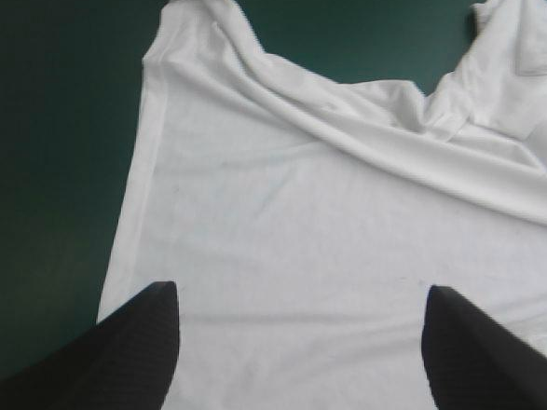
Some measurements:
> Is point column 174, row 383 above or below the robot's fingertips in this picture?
below
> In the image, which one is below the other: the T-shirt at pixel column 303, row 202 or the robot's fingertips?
the robot's fingertips
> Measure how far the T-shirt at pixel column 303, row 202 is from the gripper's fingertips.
11.5 inches
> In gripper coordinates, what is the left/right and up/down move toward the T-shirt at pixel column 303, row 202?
0.1 inches right; 3.1 inches down
